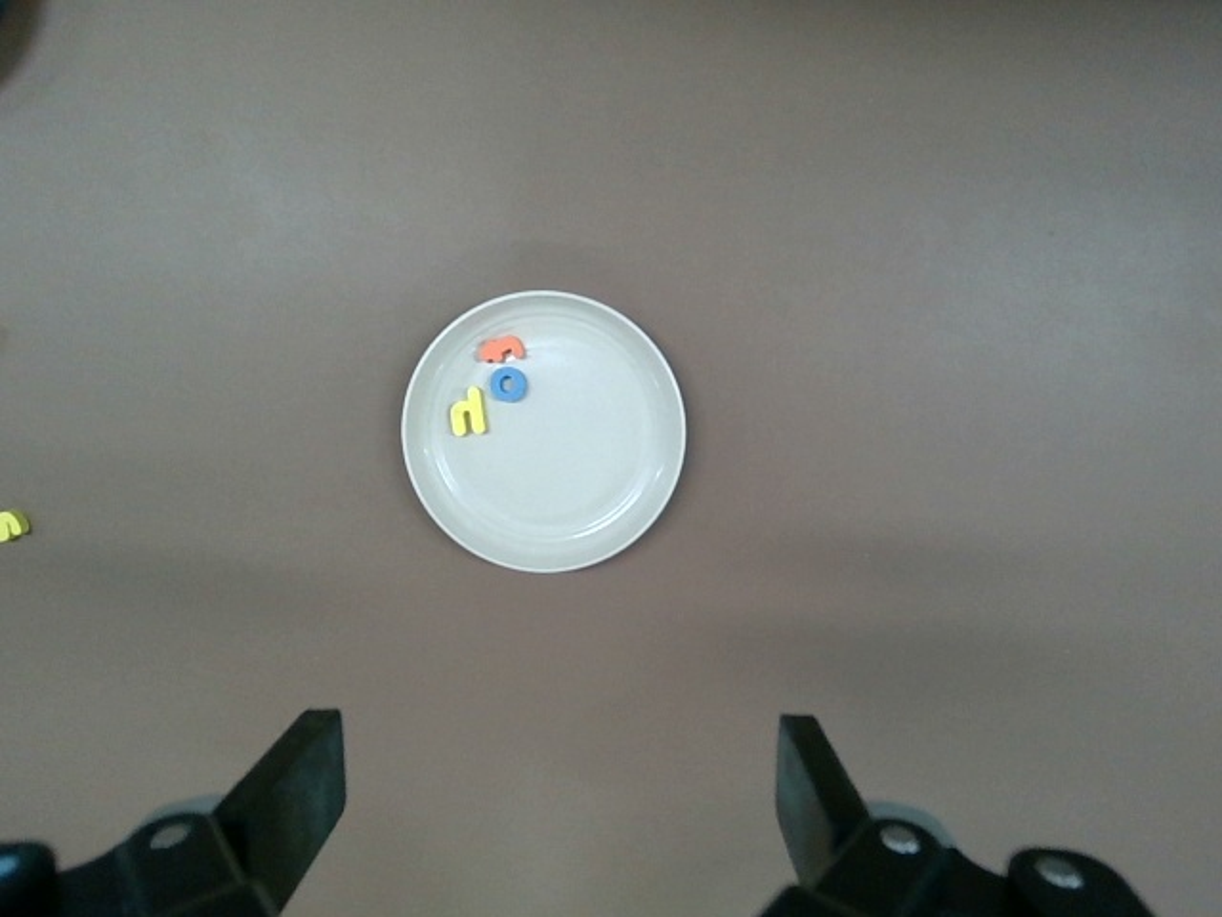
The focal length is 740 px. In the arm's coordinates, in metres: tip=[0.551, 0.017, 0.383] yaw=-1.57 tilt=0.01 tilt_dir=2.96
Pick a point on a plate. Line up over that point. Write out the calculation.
Plate: pixel (566, 476)
Going straight down, the gripper lands at: (597, 477)
Gap right in the image ~ -0.022 m
Gap up in the image ~ 0.001 m
Image right, in the arm's axes = (cos(yaw), sin(yaw)) = (cos(-1.57), sin(-1.57)) = (0.001, -1.000)
Image up, in the arm's axes = (-sin(yaw), cos(yaw)) = (1.000, 0.001)
Move = gap right * image right + gap up * image up = -0.022 * (0.001, -1.000) + 0.001 * (1.000, 0.001) = (0.001, 0.022) m
Goal = tip + move = (0.551, 0.017) + (0.001, 0.022) = (0.552, 0.039) m
Distance to move = sqrt(0.001**2 + 0.022**2) = 0.022 m
Already lined up (within 0.02 m)? 0.022 >= 0.02, so no
